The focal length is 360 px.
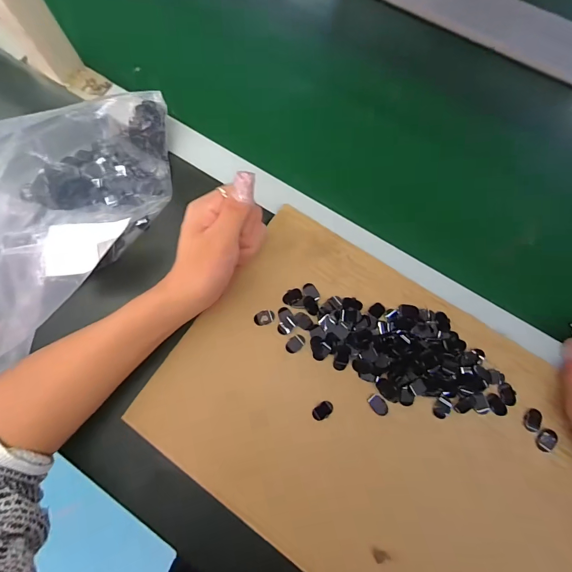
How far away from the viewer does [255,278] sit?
0.356 meters

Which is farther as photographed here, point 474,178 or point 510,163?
point 474,178

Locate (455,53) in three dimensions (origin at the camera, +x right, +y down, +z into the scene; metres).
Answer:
(0.244, -0.335, 0.517)

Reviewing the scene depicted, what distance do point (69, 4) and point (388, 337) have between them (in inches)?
27.96

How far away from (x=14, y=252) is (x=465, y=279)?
57.5 cm

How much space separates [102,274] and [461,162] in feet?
1.677

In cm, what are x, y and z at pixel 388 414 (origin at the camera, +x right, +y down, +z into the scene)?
(9.3, 11.7, 32.5)

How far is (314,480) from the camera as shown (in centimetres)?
32.1

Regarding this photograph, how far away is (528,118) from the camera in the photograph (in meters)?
0.444

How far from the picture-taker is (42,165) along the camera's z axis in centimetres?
39.8

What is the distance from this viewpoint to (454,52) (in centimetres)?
51.7

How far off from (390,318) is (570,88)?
0.343 meters

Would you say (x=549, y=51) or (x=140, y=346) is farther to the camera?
(x=549, y=51)

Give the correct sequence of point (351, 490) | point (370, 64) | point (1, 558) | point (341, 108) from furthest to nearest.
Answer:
point (341, 108)
point (370, 64)
point (351, 490)
point (1, 558)

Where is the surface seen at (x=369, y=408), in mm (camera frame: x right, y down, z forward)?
(77, 113, 328)

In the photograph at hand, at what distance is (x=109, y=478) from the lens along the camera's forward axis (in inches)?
12.60

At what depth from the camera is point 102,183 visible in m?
0.395

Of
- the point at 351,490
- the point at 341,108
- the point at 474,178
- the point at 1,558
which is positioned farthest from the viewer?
the point at 341,108

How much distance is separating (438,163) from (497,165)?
0.102m

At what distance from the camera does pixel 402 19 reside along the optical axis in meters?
0.551

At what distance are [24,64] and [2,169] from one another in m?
0.187

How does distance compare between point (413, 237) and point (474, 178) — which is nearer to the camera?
point (474, 178)

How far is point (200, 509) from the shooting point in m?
0.326
